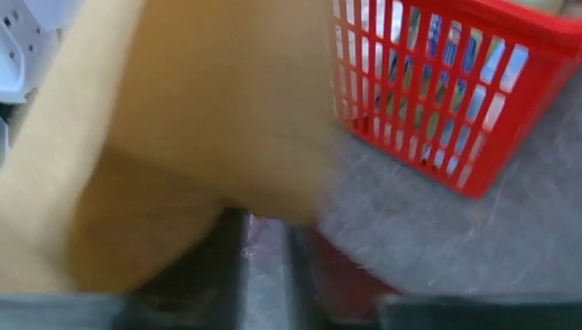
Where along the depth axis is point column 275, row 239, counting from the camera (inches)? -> 19 in.
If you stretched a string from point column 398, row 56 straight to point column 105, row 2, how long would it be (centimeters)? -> 36 cm.
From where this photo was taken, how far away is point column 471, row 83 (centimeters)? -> 38 cm.
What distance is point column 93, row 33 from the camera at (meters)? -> 0.08 m.
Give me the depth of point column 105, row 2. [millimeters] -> 84 mm.
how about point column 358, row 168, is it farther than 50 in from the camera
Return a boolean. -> False
